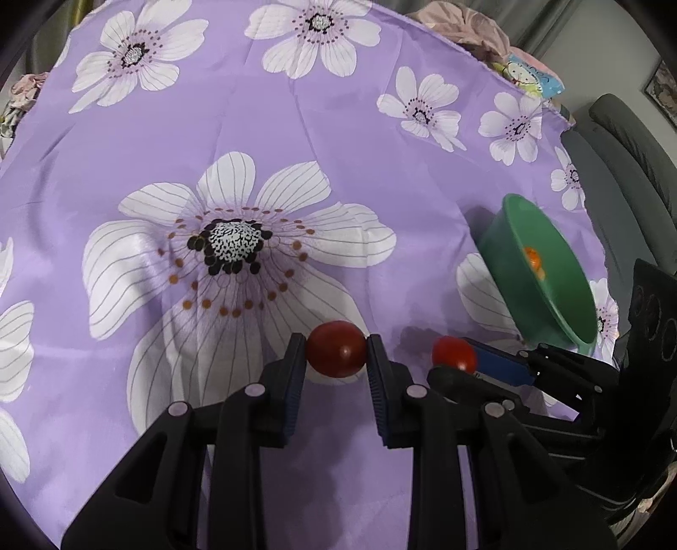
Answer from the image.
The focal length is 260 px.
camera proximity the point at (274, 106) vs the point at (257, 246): point at (257, 246)
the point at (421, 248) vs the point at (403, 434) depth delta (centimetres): 14.8
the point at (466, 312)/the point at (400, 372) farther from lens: point at (466, 312)
